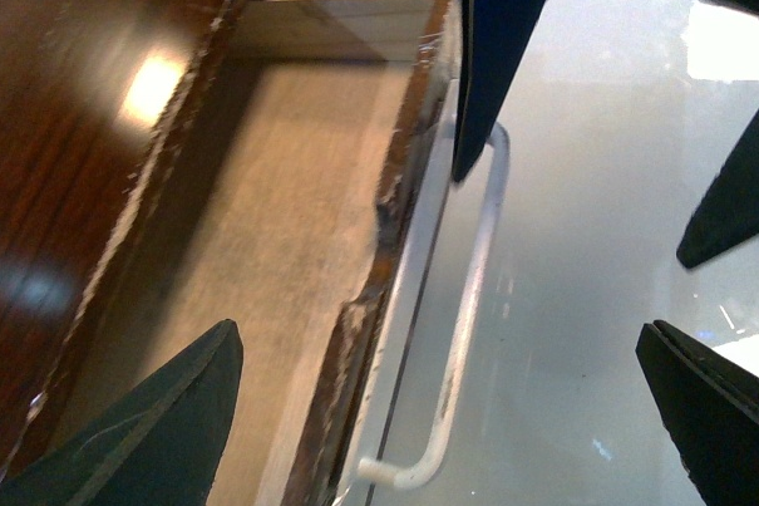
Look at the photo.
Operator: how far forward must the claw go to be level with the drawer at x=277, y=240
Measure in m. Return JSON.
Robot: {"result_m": 0.147}
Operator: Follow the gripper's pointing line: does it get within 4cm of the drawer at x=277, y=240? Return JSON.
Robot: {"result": false}
